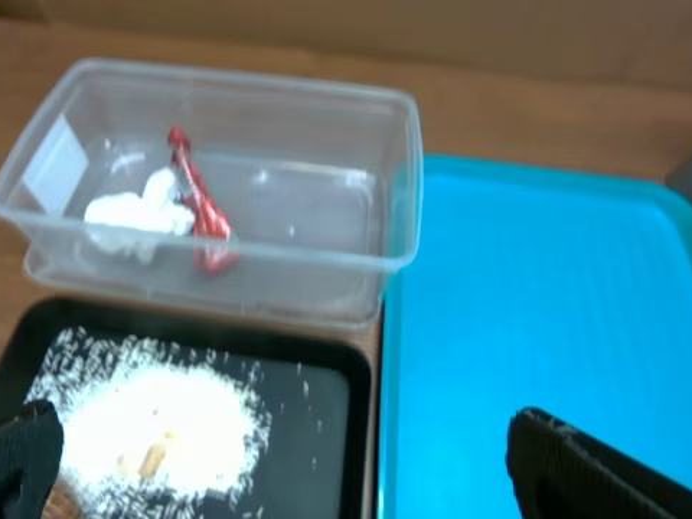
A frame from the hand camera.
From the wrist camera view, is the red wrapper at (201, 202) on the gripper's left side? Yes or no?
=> Yes
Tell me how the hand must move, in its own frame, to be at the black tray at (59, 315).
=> 189 millimeters left, 138 millimeters down and 256 millimeters forward
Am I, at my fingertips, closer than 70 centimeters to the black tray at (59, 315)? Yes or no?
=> Yes
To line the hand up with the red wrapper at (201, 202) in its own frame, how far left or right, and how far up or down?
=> 77 millimeters left and 64 millimeters down
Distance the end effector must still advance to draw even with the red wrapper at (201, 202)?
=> ~326 millimeters
